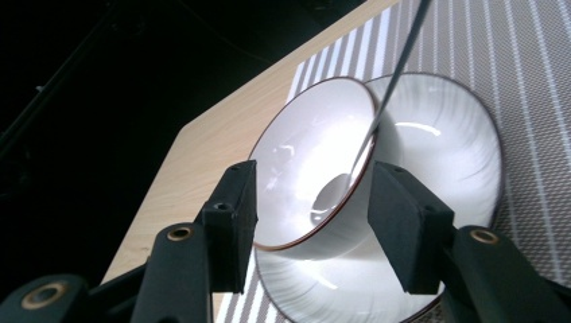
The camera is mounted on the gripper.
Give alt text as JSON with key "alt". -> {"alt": "Dark gripper fingers around a tilted white bowl with a spoon-like utensil, over a white plate on a striped mat"}
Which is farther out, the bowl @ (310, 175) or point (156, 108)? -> point (156, 108)
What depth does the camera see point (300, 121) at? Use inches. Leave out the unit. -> 8.5
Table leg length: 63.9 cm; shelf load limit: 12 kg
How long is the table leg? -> The table leg is 63.9 cm long.
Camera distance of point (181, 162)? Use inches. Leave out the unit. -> 25.4
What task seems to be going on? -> Handling a bowl over a plate
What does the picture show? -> A gripper with dark fingers is at a tilted white bowl with a brown rim, which has a thin metal utensil in it and a white plate beneath it.
